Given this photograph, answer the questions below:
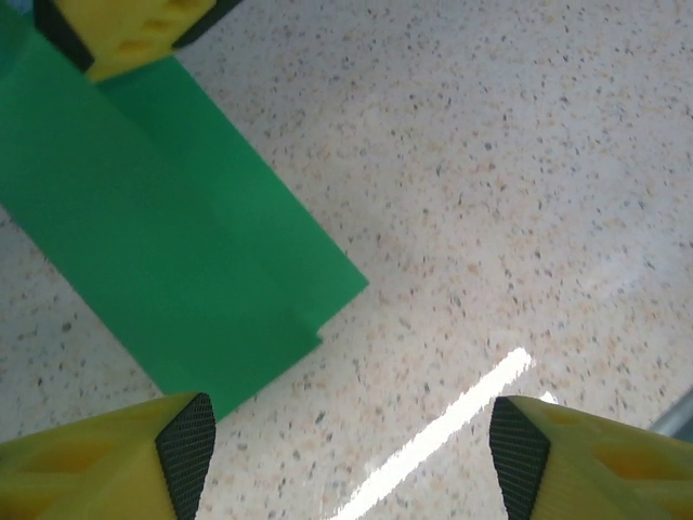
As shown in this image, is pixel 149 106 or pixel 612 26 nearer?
pixel 149 106

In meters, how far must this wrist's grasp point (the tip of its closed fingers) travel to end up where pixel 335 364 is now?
0.091

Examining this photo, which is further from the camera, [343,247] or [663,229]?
[663,229]

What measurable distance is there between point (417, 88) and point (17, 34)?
6.11 inches

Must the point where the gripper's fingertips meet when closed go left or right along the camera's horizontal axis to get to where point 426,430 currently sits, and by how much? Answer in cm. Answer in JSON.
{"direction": "right", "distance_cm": 3.4}

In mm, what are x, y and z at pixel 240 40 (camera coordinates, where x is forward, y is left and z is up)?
(196, 49, 102)

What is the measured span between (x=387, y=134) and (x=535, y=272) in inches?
3.79

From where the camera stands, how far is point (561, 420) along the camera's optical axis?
0.074m

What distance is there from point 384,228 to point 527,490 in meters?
0.131

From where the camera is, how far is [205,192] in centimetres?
18.4

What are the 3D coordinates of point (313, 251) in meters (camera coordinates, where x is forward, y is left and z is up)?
(0.188, 0.015, 0.003)

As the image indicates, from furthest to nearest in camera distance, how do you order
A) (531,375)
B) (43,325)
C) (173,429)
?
(531,375)
(43,325)
(173,429)

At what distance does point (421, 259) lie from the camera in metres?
0.194

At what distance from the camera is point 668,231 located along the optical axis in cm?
21.3

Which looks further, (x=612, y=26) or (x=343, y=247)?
(x=612, y=26)

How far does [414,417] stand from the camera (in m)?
0.185

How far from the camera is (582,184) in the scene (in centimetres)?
21.0

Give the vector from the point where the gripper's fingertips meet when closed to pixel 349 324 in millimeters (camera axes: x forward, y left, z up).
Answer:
(93, 0, 6)

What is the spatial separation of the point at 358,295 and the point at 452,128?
93 millimetres

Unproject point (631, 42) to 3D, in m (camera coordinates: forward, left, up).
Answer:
(0.224, -0.153, 0.116)

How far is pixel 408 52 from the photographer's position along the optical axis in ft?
0.676

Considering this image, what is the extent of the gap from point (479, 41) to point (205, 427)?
8.43 inches

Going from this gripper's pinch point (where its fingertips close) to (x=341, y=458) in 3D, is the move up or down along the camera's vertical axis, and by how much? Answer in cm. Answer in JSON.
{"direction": "down", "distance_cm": 5.1}

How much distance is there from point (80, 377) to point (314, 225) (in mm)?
114

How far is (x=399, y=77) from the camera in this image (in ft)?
0.669

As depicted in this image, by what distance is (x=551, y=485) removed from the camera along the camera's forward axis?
6.8 cm

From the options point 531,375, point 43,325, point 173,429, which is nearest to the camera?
point 173,429
